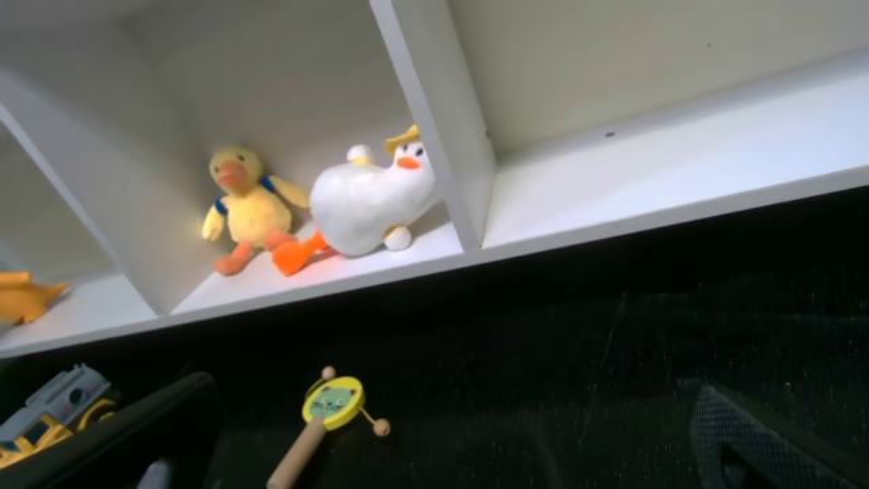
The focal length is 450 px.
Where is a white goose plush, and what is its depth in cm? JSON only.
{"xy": [367, 197], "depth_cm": 34.4}
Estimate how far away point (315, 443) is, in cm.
32.5
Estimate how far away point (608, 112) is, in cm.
45.6
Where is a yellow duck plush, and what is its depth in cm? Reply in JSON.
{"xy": [245, 204], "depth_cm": 46.0}
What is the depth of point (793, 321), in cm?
28.1
